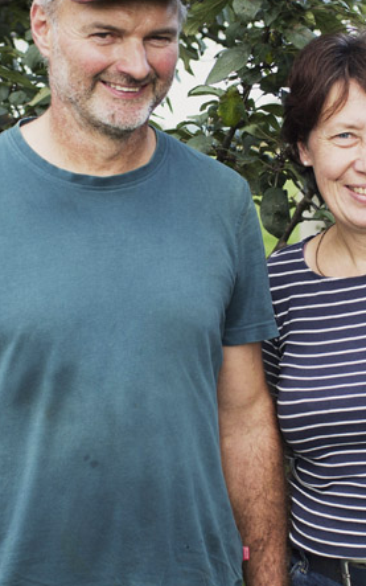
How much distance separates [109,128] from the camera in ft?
5.53

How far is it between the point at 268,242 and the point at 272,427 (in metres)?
7.81

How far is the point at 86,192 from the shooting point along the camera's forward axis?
1.70m

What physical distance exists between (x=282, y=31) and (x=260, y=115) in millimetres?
200

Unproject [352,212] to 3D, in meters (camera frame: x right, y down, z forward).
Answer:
(0.29, -0.14, 1.84)

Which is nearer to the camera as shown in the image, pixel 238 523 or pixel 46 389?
pixel 46 389

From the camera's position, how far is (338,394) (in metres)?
1.79

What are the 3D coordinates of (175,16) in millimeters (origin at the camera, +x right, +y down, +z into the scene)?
(-13, -452, 1739)

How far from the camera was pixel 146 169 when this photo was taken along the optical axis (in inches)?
69.5

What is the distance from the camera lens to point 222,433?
6.37ft

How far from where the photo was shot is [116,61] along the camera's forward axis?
168 cm

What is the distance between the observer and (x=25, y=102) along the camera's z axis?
90.2 inches

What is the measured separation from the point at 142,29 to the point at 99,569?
0.85m

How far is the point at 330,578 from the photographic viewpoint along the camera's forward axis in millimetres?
1833

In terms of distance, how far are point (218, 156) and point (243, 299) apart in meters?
0.51

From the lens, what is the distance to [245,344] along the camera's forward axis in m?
1.89

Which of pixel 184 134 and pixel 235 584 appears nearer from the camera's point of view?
pixel 235 584

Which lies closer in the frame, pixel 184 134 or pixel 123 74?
pixel 123 74

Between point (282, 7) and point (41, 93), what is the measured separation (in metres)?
0.50

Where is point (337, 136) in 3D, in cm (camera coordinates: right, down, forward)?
(27, -27, 186)

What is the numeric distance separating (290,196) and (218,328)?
77cm
